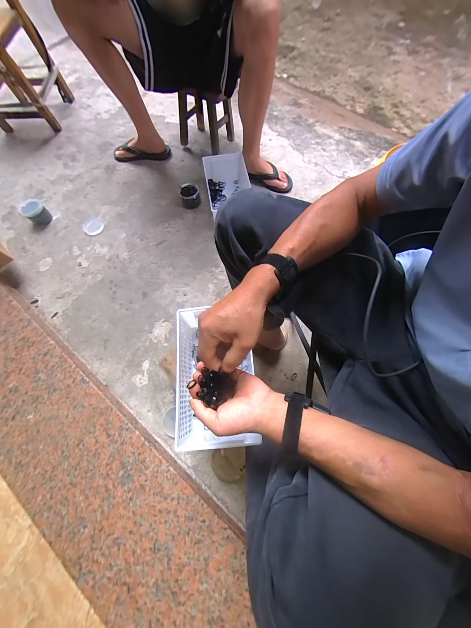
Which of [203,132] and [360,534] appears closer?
[360,534]

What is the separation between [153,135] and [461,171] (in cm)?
111.4

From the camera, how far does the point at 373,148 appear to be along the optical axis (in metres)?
1.181

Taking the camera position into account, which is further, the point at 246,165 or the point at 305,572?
the point at 246,165

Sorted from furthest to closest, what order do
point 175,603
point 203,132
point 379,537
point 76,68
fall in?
point 76,68, point 203,132, point 175,603, point 379,537

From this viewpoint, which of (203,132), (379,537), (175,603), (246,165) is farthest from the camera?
(203,132)

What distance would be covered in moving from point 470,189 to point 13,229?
1425 millimetres

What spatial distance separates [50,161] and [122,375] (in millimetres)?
1160

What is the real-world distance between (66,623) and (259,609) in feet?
2.153

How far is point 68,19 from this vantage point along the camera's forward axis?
1.979ft

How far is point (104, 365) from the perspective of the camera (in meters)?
0.726

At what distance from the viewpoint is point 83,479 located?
565mm

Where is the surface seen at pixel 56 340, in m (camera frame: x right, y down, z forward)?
(-0.585, 0.088, 0.703)

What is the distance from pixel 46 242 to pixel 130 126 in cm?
75.6

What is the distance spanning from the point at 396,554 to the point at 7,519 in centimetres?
89.6

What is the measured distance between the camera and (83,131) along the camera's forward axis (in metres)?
1.135

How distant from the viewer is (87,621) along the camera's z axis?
497 mm

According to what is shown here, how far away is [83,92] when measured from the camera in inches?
48.76

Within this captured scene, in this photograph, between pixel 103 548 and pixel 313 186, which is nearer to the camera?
pixel 103 548

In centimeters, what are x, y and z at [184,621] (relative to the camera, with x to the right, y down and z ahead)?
(-11.2, 67.0, 46.9)

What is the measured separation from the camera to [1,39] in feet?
3.295

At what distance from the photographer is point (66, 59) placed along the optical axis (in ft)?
4.371

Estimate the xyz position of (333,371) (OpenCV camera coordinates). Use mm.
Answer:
(203, 118, 442)
